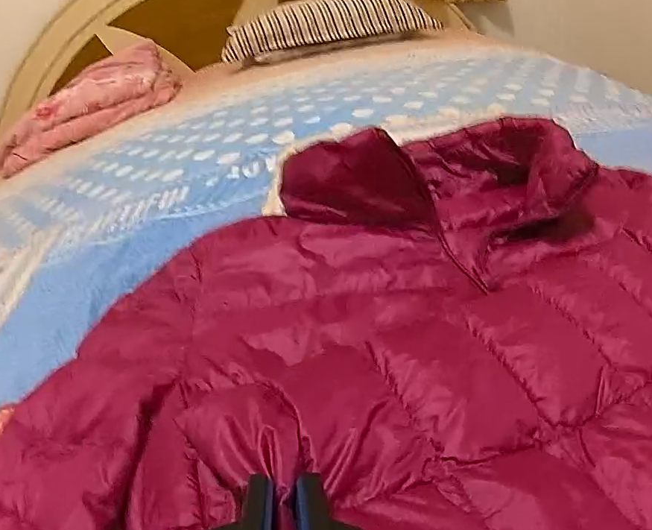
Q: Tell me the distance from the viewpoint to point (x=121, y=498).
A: 140 mm.
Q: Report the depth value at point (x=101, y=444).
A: 161 mm.
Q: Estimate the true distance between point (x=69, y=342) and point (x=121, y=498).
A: 182 mm.
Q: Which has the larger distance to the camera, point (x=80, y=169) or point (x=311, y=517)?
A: Point (x=80, y=169).
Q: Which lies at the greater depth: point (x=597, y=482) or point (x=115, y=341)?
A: Point (x=115, y=341).
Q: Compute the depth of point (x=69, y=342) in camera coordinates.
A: 285 mm.
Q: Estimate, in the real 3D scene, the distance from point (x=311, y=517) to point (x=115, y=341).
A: 178 mm.
